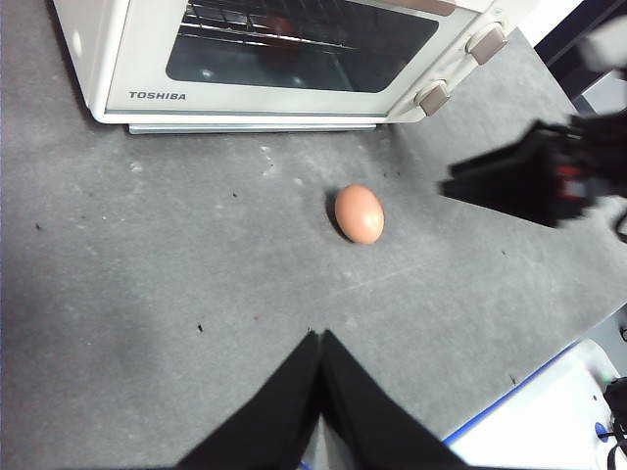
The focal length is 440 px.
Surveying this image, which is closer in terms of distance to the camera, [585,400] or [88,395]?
[88,395]

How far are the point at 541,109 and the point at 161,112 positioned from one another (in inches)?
29.48

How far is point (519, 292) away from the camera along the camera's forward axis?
532 millimetres

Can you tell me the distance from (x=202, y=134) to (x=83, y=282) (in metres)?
0.17

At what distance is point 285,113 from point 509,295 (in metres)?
0.33

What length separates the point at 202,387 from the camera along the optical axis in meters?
0.30

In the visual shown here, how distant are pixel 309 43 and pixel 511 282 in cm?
36.7

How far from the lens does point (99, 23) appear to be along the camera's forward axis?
0.26 metres

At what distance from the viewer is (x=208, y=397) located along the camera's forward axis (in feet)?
0.97

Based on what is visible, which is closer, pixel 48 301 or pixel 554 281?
pixel 48 301

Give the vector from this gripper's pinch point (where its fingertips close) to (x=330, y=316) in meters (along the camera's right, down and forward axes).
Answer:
(0.007, 0.039, 0.254)

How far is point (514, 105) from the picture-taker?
30.89 inches

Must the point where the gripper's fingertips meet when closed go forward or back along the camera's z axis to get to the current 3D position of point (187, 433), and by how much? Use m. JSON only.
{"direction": "forward", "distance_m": 0.157}

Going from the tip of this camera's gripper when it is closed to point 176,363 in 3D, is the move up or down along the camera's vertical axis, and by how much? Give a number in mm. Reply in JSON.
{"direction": "down", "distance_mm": 56}

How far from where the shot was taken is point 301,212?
1.359ft

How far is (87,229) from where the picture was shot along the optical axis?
1.008 feet

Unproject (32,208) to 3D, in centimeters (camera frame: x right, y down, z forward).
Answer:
(-19.0, -1.8, 29.5)

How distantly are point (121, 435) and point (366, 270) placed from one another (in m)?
0.24

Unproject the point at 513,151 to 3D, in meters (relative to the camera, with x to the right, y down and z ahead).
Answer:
(0.154, -0.068, 0.357)

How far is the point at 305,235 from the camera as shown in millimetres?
405

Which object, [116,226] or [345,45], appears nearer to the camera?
[116,226]

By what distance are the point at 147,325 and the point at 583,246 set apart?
2.066ft

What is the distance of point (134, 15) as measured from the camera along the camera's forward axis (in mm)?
252

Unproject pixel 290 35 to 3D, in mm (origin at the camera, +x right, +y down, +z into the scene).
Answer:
(-22, -144, 322)

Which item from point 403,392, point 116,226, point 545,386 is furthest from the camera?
point 545,386

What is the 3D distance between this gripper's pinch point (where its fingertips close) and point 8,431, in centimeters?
21.5

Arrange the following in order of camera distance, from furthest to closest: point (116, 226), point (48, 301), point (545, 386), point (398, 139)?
point (398, 139) → point (545, 386) → point (116, 226) → point (48, 301)
